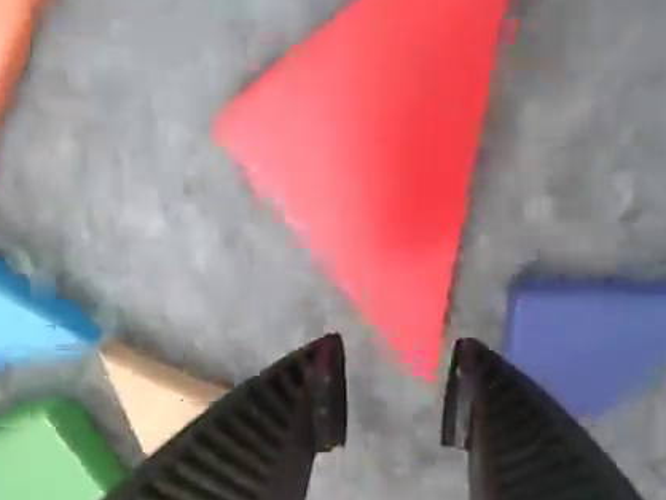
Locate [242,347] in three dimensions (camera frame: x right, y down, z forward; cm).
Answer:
(-2.1, 2.3, 16.9)

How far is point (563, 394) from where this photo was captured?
0.511 ft

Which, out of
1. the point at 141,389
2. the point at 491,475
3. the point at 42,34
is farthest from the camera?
the point at 141,389

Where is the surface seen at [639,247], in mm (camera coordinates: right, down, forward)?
(66, -1, 150)

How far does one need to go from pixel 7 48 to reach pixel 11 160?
26 mm

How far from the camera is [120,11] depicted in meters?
0.14

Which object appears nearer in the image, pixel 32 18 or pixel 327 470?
pixel 32 18

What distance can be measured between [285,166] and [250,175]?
0.037 feet

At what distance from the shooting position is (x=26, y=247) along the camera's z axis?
0.17 metres

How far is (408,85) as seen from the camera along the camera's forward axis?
0.13 metres

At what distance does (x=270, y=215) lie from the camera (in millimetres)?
157

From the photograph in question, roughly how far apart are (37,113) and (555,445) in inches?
4.76

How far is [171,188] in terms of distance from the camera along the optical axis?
157 millimetres

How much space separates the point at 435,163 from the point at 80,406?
4.13 inches

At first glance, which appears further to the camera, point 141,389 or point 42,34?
point 141,389

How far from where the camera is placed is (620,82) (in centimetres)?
13.8

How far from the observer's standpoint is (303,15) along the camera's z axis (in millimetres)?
141
